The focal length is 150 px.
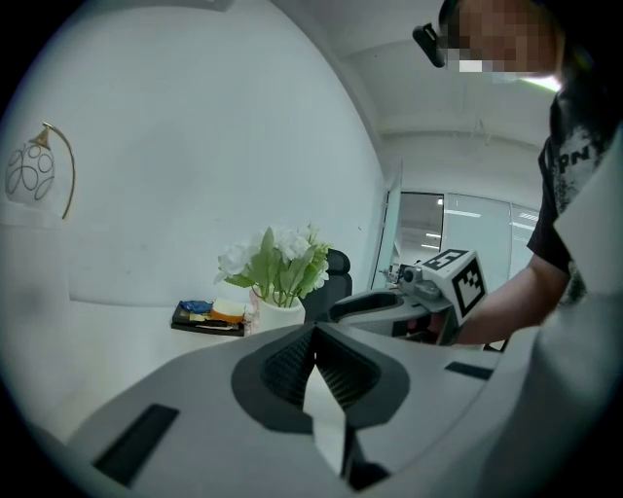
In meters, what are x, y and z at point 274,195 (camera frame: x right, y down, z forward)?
(-0.180, -0.257, 0.666)

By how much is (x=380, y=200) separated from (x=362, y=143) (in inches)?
44.83

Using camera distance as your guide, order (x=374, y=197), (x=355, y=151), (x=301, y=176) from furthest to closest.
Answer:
(x=374, y=197), (x=355, y=151), (x=301, y=176)

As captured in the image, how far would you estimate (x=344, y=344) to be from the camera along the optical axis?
0.072 metres

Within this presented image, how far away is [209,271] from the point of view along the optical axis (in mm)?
472

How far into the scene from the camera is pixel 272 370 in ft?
0.197

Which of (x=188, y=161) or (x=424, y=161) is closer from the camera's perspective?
(x=188, y=161)

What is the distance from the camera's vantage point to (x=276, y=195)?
67.9 centimetres

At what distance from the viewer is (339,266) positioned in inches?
39.72

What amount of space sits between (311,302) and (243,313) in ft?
2.080

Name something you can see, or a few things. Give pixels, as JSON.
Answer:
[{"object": "flowers", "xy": [276, 256]}]

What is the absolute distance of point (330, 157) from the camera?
100.5cm

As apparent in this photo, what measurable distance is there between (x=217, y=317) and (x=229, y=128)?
0.677m

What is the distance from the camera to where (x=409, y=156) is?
2417mm

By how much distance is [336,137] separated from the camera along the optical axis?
102.9 centimetres

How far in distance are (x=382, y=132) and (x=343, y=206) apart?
9.098 ft

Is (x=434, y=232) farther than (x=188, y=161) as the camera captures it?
Yes

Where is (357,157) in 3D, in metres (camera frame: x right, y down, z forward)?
(0.509, -1.030, 1.434)
